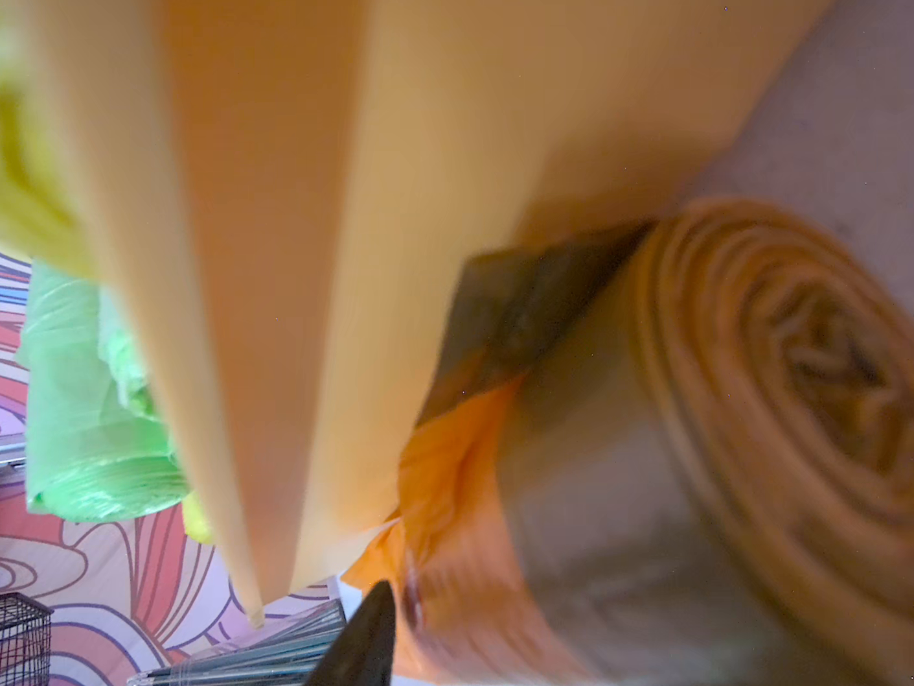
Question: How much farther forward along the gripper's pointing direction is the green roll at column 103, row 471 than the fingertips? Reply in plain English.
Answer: Depth-wise, along the approach, the green roll at column 103, row 471 lies in front of the fingers by 4.8 centimeters.

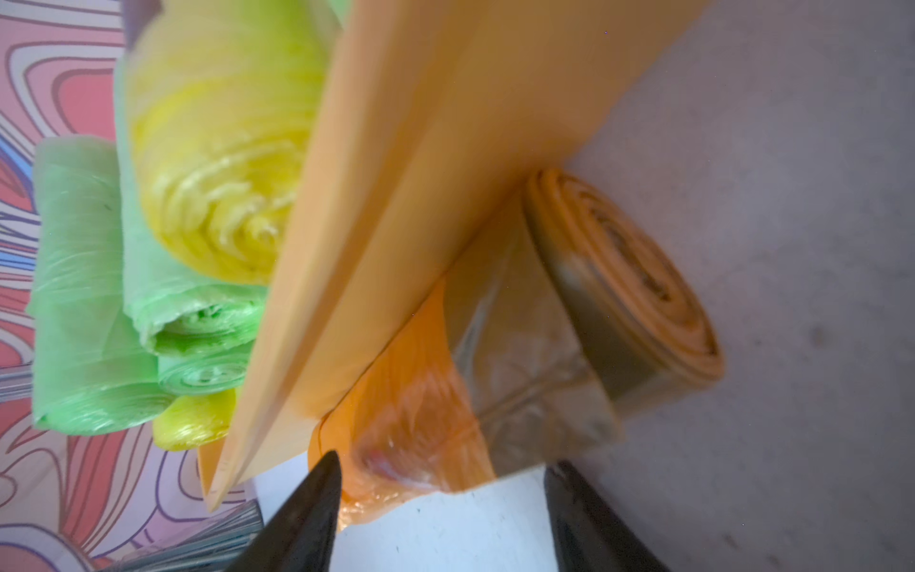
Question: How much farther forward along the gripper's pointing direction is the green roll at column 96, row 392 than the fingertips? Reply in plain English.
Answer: Depth-wise, along the approach, the green roll at column 96, row 392 lies in front of the fingers by 4.4 centimeters.

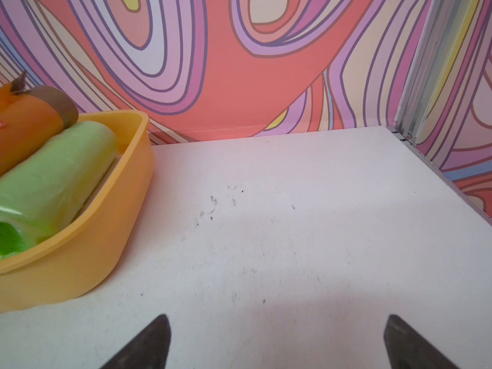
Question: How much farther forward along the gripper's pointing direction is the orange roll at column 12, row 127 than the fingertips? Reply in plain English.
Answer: Depth-wise, along the approach, the orange roll at column 12, row 127 lies in front of the fingers by 12.6 centimeters.

